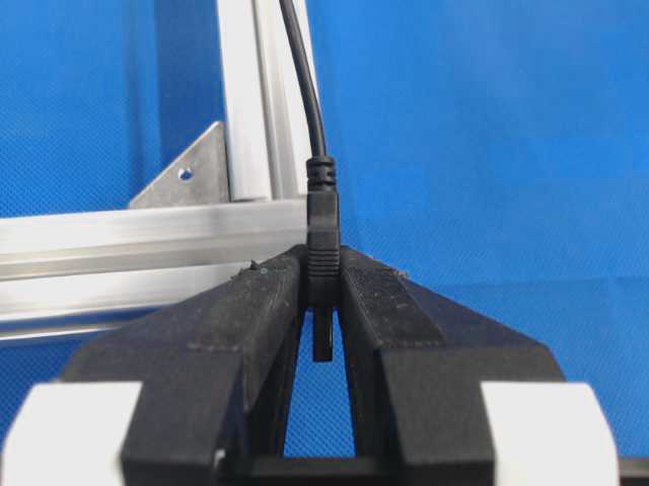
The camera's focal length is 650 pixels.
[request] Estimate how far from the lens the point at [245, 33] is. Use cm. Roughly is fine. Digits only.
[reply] 21
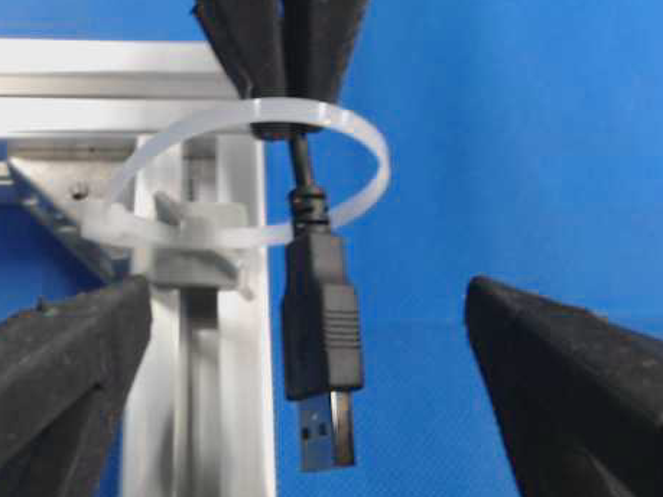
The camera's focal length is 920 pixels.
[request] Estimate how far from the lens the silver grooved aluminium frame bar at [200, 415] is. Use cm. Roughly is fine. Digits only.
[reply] 18
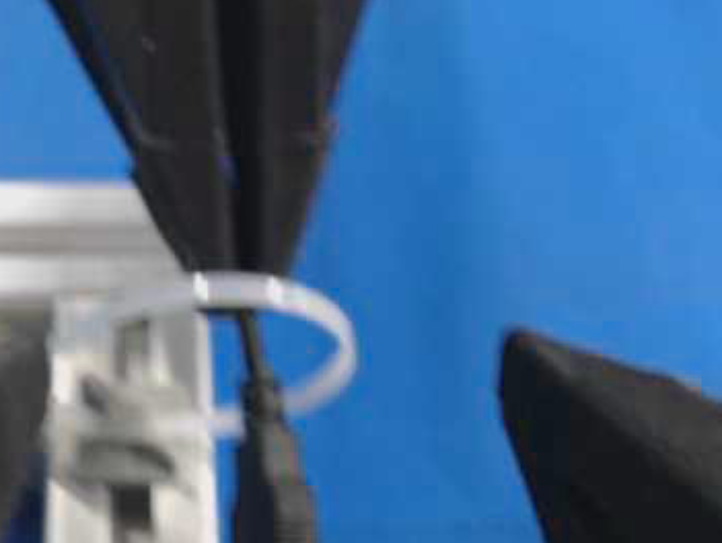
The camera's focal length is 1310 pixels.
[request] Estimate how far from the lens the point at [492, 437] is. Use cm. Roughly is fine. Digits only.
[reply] 28
